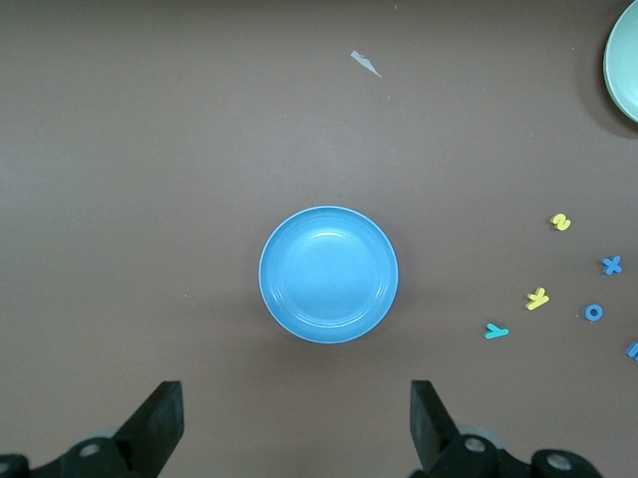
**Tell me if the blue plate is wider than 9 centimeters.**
yes

